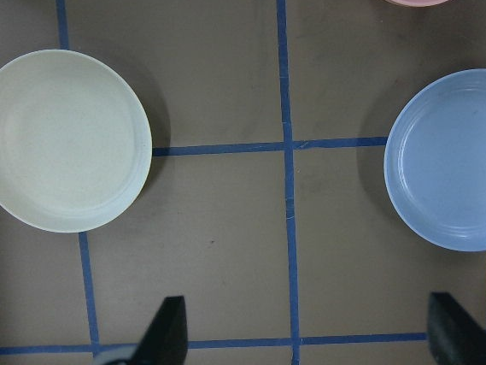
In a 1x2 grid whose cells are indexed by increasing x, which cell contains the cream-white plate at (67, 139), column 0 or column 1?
Column 0.
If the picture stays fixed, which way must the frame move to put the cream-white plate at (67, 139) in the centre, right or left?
Left.
